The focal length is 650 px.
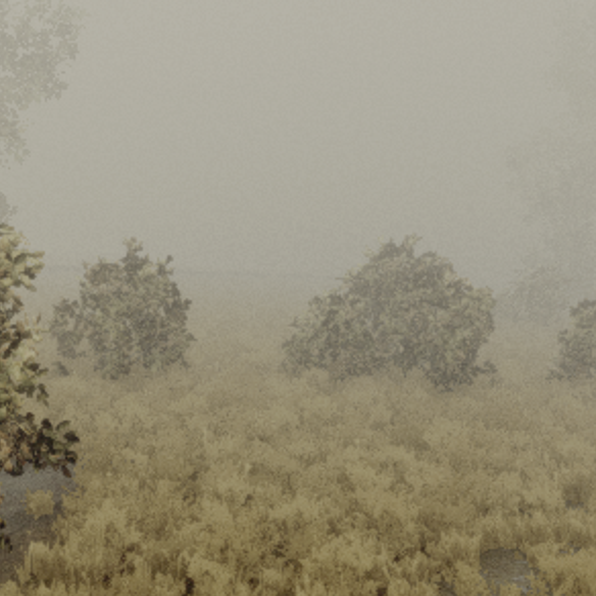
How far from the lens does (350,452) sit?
9.32 meters

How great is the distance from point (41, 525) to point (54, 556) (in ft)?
4.02

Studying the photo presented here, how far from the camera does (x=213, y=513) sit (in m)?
6.70

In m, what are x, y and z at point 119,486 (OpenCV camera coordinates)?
(-2.17, 2.29, 7.52)

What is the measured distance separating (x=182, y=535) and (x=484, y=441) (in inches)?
243

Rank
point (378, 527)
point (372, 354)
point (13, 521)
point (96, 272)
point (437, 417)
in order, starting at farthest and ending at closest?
point (372, 354) > point (437, 417) > point (96, 272) > point (378, 527) > point (13, 521)

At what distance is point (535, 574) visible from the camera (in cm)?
710

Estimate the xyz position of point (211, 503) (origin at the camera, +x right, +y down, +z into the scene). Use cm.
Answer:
(-101, 232, 718)

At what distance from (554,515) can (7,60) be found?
60.1ft

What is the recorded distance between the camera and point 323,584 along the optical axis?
5911 mm

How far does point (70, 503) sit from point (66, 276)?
34363 mm

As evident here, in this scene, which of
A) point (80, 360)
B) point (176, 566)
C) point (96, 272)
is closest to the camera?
point (176, 566)

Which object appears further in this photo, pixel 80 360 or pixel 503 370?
pixel 503 370

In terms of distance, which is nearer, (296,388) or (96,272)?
(96,272)

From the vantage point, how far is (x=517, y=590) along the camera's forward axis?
6.15 m

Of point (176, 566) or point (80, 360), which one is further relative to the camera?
point (80, 360)

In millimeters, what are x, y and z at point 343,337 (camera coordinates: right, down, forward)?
(971, 1010, 16173)

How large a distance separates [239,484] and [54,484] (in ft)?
8.26

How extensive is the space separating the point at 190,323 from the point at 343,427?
12.0 m

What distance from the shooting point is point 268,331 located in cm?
2223

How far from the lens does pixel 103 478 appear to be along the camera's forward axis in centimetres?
760

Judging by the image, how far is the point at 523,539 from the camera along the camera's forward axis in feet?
25.3

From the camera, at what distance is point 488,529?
311 inches
